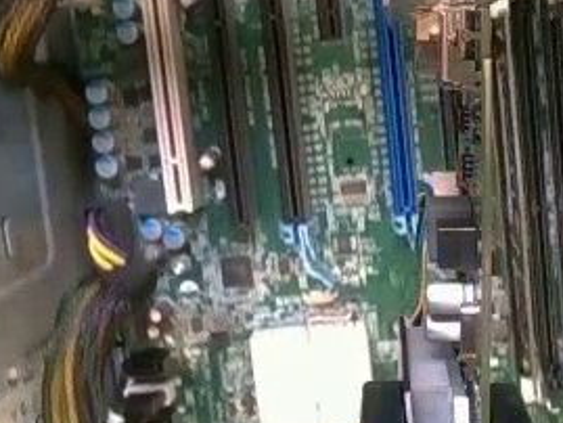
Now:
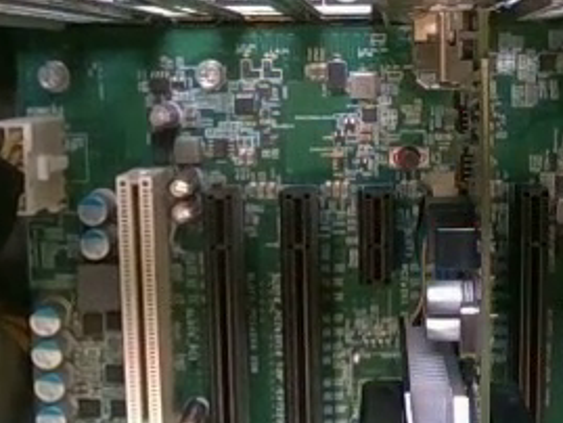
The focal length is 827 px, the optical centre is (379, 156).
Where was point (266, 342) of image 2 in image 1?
[258, 100]
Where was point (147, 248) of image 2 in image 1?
[164, 26]
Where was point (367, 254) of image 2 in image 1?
[324, 19]
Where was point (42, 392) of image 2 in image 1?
[98, 146]
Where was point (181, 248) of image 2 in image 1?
[190, 33]
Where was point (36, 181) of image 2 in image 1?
out of view
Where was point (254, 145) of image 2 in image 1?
out of view
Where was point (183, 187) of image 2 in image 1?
out of view
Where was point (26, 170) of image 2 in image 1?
out of view
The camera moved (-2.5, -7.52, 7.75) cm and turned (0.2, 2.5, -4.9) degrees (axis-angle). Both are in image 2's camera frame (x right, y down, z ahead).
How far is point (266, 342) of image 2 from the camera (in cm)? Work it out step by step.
Same point in image 1: (258, 100)
Lens distortion: small
Corrected for the turn = (258, 100) rotated by (-0.2, -2.5, 4.9) degrees = (226, 91)
Disparity in y = 91 - 342 = -251 px
Pixels from centre = 91 - 156 = -65 px
Depth = (focal length × move down - pixels from centre × move ahead) / disparity = (827 × (-7.52) - (-65) × 7.75) / (-251) = (-6219.04 - (-503.75)) / (-251) = -5715.29 / (-251) = 22.8 cm
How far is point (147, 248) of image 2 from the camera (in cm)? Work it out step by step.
Same point in image 1: (164, 26)
Lens distortion: small
Corrected for the turn = (164, 26) rotated by (-0.2, -2.5, 4.9) degrees = (137, 8)
Disparity in y = 8 - 248 = -240 px
Pixels from centre = 8 - 156 = -148 px
Depth = (focal length × move down - pixels from centre × move ahead) / disparity = (827 × (-7.52) - (-148) × 7.75) / (-240) = (-6219.04 - (-1147)) / (-240) = -5072.04 / (-240) = 21.1 cm
